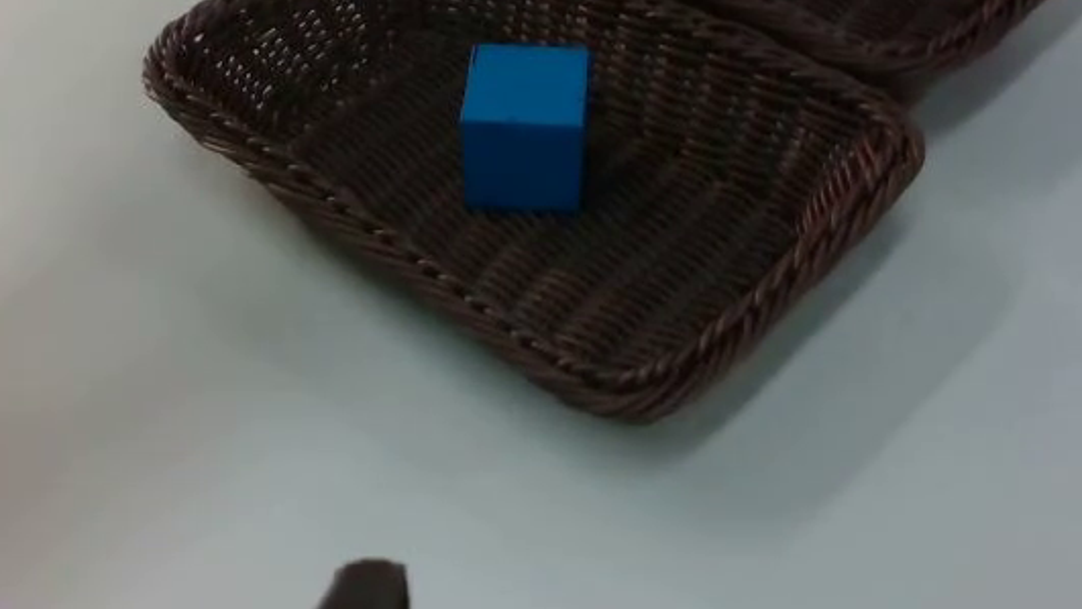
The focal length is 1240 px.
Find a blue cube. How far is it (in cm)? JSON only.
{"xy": [526, 92], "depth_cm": 50.9}
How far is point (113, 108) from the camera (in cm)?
61.3
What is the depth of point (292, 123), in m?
0.580
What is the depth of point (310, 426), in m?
0.482
